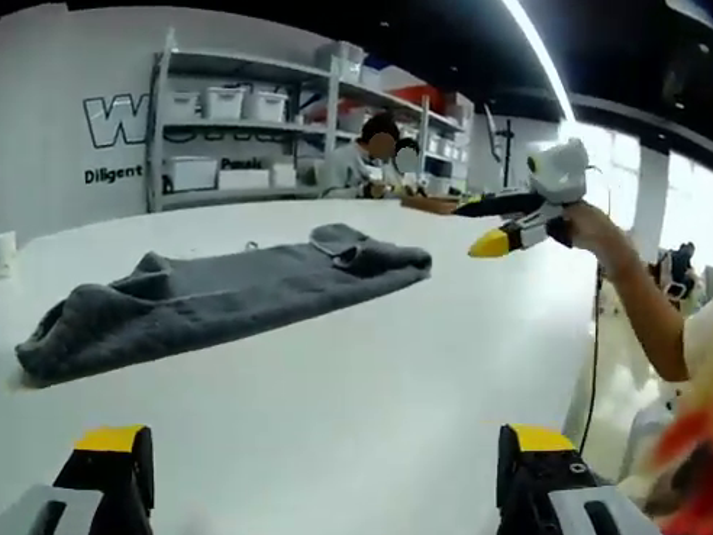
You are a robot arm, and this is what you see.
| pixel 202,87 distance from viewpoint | 214.7 centimeters |
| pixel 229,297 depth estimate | 32.1 centimeters |
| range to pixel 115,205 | 194.3 centimeters |
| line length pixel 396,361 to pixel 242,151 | 294.2 centimeters |
